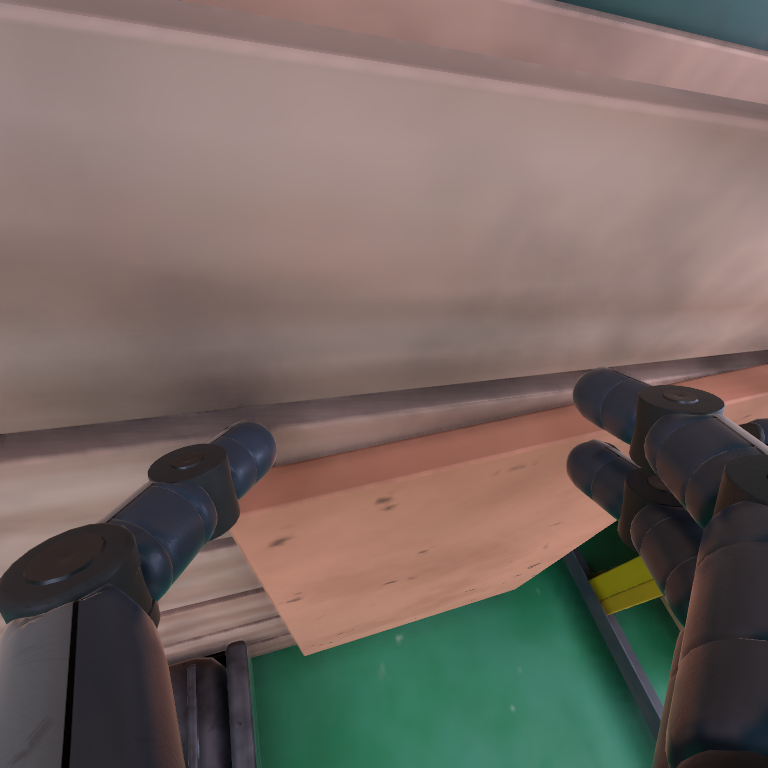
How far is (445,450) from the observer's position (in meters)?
0.178

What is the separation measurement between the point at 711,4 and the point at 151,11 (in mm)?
249

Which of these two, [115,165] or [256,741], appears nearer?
[115,165]

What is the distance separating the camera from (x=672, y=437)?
3.34 inches

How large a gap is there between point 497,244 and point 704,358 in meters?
0.184

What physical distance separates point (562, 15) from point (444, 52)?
123mm

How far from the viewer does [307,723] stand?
52.8cm

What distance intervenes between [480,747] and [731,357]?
1.900 feet

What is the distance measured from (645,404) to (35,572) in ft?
0.399

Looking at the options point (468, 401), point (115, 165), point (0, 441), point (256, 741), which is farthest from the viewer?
point (256, 741)

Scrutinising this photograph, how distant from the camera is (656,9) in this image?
0.186m

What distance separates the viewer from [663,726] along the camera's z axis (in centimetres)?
6.1

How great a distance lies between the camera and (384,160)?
0.275 ft

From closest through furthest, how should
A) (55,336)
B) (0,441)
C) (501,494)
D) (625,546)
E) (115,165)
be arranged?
(115,165), (55,336), (0,441), (501,494), (625,546)

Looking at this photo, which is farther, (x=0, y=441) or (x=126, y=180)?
(x=0, y=441)

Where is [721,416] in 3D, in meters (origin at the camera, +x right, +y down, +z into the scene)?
(0.069, 0.007, 0.087)

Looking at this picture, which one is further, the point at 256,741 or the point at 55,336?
the point at 256,741

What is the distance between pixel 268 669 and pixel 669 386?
0.625 metres

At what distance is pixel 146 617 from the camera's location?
0.069 meters

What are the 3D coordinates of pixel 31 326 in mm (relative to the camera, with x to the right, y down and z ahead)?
(-75, -12, 91)

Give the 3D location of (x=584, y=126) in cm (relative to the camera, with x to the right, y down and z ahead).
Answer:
(4.2, -5.5, 9.0)

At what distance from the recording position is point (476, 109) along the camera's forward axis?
0.266ft

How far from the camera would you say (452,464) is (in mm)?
174
